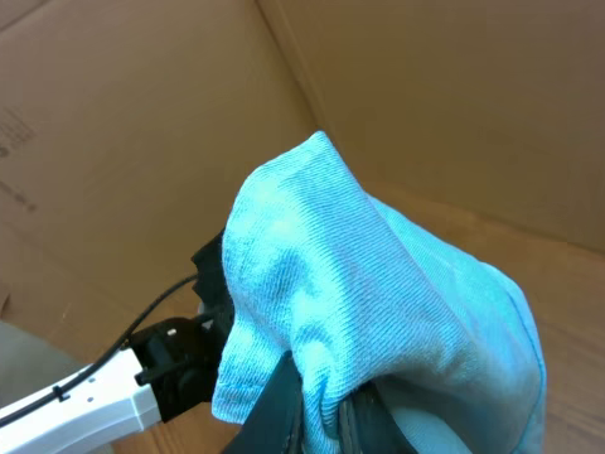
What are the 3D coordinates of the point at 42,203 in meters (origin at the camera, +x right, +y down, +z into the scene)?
(-0.478, -0.043, 0.770)

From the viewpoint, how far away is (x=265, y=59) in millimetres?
939

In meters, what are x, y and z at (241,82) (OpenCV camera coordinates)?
(-0.136, -0.324, 0.924)

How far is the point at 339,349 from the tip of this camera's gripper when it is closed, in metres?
0.022

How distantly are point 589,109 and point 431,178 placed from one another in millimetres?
356

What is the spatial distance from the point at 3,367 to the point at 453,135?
2.861 m

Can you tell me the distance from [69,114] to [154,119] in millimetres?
149

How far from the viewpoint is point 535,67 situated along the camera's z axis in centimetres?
53.1

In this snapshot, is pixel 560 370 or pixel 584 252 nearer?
pixel 560 370

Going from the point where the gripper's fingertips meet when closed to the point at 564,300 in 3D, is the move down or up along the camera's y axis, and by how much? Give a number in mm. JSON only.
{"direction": "down", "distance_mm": 85}

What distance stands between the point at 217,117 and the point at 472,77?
0.541 meters

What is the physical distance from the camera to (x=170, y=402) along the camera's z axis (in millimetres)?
371

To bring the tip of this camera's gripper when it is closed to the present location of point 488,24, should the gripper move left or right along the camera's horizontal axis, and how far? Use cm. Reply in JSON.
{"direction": "right", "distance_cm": 24.8}

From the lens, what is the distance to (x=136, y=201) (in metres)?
0.873

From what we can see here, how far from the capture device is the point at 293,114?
1037 millimetres

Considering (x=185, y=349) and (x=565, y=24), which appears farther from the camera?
(x=565, y=24)

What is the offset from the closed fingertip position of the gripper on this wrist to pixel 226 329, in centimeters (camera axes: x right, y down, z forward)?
(-8.1, 7.0, 32.4)

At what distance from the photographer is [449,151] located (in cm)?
76.1

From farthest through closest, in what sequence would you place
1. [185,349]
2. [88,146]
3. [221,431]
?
1. [88,146]
2. [221,431]
3. [185,349]

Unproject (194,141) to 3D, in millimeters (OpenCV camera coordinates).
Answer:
(-234, -186, 904)

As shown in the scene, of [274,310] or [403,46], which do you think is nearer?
[274,310]

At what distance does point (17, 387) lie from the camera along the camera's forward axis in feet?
7.551

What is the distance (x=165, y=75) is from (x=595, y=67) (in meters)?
0.722

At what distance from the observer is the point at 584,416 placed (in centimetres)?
51.9

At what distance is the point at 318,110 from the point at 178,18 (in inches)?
14.36

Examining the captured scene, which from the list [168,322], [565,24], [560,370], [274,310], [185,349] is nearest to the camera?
[274,310]

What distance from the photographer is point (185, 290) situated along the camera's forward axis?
3.327 ft
